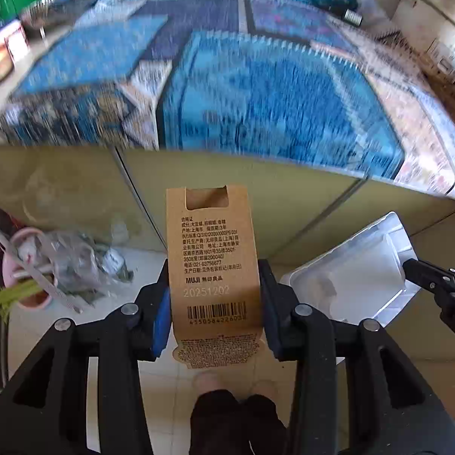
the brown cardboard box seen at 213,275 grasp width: 39 millimetres.
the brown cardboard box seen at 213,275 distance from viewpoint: 98 millimetres.
